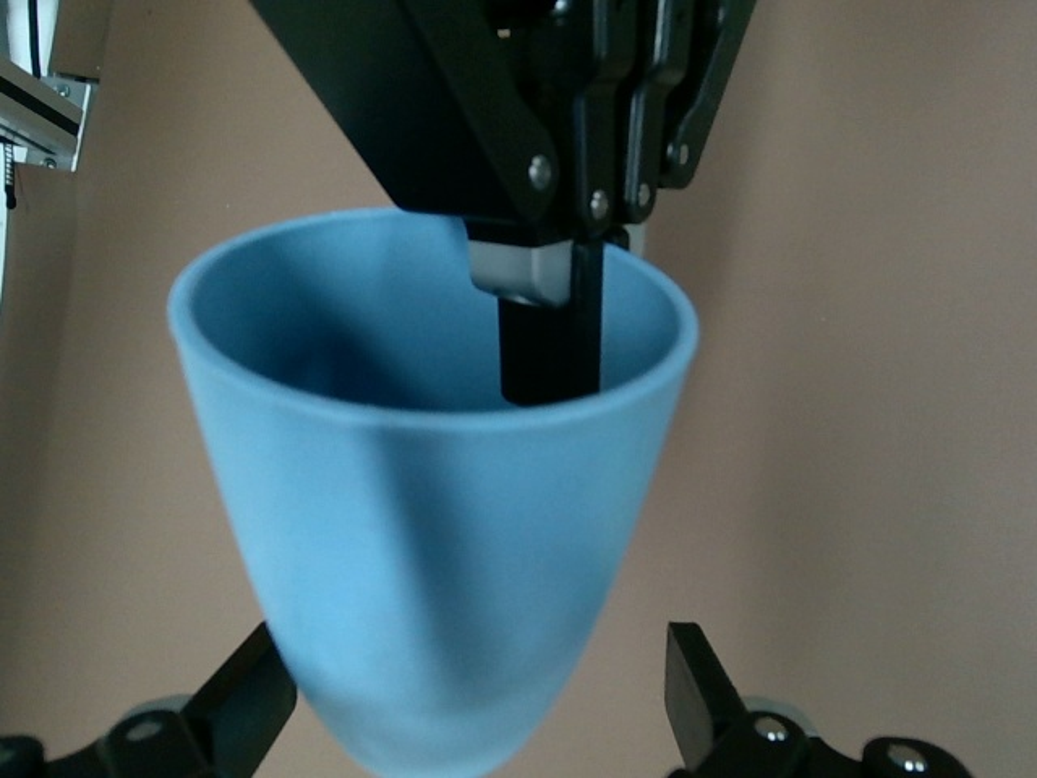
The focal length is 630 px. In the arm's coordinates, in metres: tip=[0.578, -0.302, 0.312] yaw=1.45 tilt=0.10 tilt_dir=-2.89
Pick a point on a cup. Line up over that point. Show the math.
Cup: at (423, 488)
Where the gripper would land: (484, 633)
Error right in the image ≈ -0.002 m
Error up in the image ≈ 0.046 m
Image right, in the arm's axes = (cos(yaw), sin(yaw)) = (cos(1.45), sin(1.45)) = (0.121, 0.993)
Image up, in the arm's axes = (-sin(yaw), cos(yaw)) = (-0.993, 0.121)
Move = error right × image right + error up × image up = -0.002 × (0.121, 0.993) + 0.046 × (-0.993, 0.121) = (-0.046, 0.004) m
Target = tip + move = (0.578, -0.302) + (-0.046, 0.004) = (0.532, -0.298) m
Length of the move = √((-0.046)² + 0.004²) = 0.046 m
Already lined up (within 0.02 m)? 0.046 ≥ 0.02, so no
